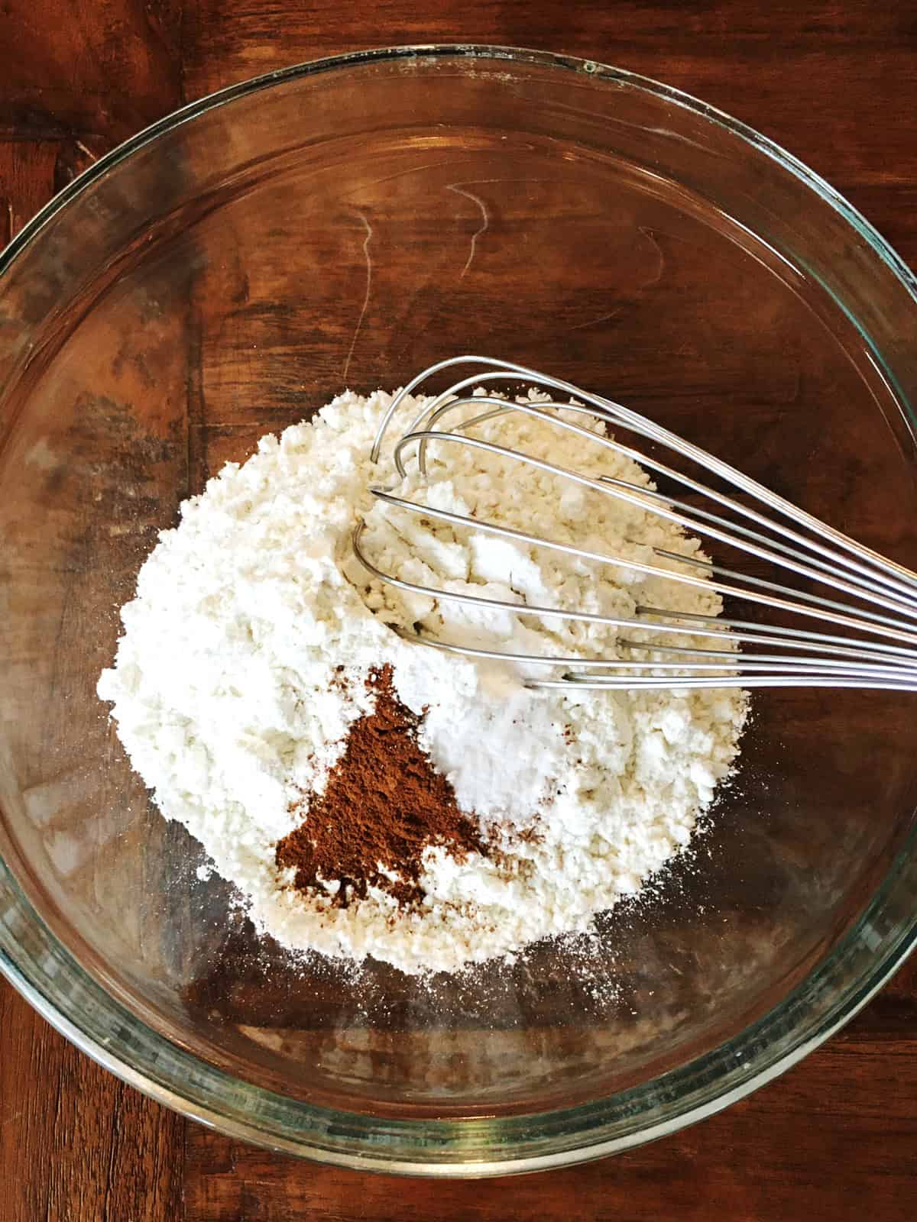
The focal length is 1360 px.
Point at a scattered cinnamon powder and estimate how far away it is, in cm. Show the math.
Location: (377, 810)
Endpoints: (342, 906), (413, 712)
Size in the image = √((413 - 342)² + (906 - 712)²) = 207 px
True size ≈ 4.9 cm
Distance = focal length × true size / size in the image = 1360 × 4.9 / 207 = 32.2 cm
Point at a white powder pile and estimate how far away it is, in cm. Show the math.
Location: (481, 724)
Endpoints: (138, 577), (711, 792)
Size in the image = √((711 - 138)² + (792 - 577)²) = 612 px
True size ≈ 14.8 cm
Distance = focal length × true size / size in the image = 1360 × 14.8 / 612 = 32.9 cm
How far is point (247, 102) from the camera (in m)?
0.338
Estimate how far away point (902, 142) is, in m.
0.361
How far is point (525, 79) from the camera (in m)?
0.339
